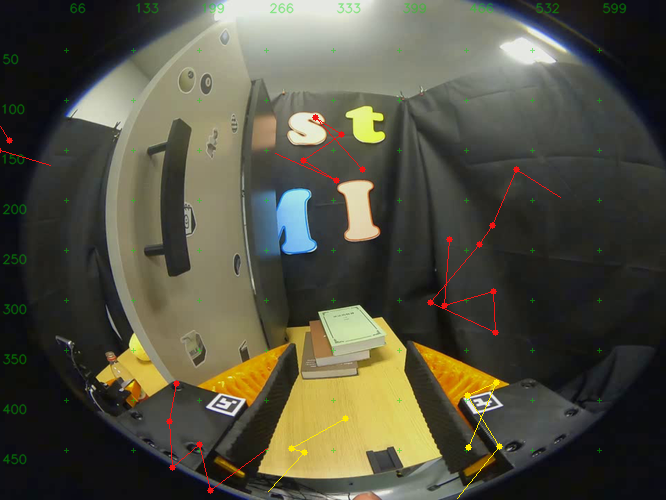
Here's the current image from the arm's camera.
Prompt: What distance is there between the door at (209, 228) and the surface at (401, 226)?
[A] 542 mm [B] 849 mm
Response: B

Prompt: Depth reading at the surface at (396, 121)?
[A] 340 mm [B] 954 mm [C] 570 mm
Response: B

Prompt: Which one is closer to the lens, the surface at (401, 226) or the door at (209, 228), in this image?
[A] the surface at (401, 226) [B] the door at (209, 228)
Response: B

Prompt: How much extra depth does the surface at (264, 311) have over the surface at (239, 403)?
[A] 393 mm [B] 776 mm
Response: A

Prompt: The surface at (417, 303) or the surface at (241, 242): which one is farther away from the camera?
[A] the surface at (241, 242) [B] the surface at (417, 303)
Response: B

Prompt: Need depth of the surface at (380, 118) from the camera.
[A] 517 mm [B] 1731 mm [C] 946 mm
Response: C

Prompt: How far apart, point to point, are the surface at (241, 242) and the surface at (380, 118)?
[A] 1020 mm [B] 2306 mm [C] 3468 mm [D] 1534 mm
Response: A

